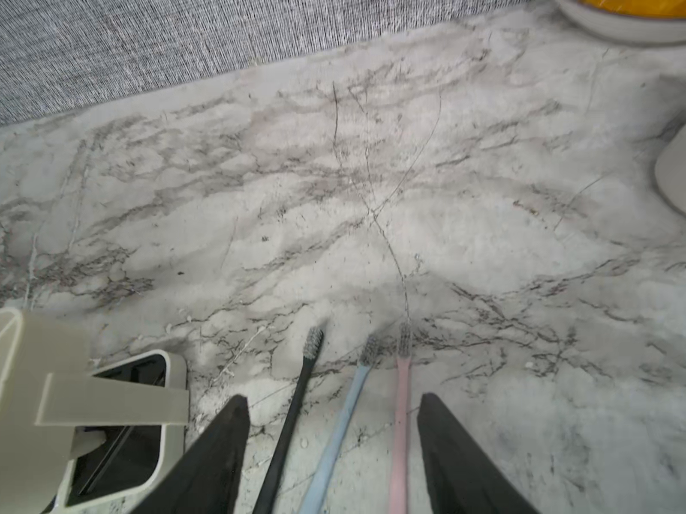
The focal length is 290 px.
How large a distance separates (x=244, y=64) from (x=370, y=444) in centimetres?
47.7

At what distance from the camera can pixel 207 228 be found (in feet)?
0.963

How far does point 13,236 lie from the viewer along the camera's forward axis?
0.355 meters

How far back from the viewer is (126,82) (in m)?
0.454

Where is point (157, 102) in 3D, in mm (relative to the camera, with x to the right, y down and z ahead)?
(-303, -236, 452)

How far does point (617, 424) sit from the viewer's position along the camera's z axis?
6.44 inches

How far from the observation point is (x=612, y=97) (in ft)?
0.884

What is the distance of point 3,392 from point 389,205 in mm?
252

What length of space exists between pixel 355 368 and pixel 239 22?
0.438m

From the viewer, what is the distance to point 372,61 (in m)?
0.382

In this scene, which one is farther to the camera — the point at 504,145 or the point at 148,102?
the point at 148,102

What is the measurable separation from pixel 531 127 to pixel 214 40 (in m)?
0.422

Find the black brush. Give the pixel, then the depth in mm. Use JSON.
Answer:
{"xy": [288, 428], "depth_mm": 189}

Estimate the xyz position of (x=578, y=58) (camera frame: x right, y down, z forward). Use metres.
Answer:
(0.245, -0.192, 0.303)

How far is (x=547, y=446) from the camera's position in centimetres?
16.5

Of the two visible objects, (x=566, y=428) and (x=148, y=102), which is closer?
(x=566, y=428)

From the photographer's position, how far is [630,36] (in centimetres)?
28.0

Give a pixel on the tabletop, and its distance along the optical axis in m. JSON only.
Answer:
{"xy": [377, 223], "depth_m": 0.255}

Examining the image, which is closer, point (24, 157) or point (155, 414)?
point (155, 414)
